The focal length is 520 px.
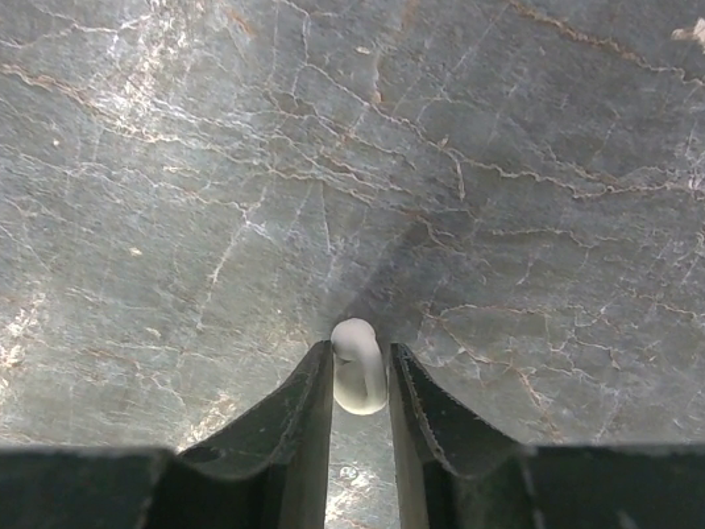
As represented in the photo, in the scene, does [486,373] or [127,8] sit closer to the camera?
[127,8]

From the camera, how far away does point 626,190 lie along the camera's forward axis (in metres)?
0.136

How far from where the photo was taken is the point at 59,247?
0.148 meters

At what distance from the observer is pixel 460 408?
0.310 ft

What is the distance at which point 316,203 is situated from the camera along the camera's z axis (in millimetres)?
140

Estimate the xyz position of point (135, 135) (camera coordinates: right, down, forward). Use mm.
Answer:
(-55, -33, 134)

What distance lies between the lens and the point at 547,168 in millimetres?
134

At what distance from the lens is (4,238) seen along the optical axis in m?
0.147

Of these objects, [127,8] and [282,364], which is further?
[282,364]

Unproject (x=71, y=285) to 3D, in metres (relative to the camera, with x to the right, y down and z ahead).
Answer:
(-0.082, 0.006, 0.152)

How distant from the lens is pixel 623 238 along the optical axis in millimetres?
142

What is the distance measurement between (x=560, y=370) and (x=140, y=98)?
143 mm

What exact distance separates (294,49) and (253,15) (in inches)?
0.46

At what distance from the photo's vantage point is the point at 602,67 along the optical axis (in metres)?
0.124

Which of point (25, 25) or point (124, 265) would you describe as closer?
point (25, 25)

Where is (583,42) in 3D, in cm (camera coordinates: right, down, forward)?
(5.5, -5.3, 12.2)

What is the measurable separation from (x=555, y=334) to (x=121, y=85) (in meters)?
0.138

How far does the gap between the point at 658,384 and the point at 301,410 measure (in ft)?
0.420

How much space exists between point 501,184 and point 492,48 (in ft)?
0.110

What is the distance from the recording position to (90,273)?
151 millimetres

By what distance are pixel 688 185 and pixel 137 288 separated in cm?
15.6

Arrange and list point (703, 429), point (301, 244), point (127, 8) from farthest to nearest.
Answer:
point (703, 429)
point (301, 244)
point (127, 8)

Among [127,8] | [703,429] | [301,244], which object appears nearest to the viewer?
[127,8]
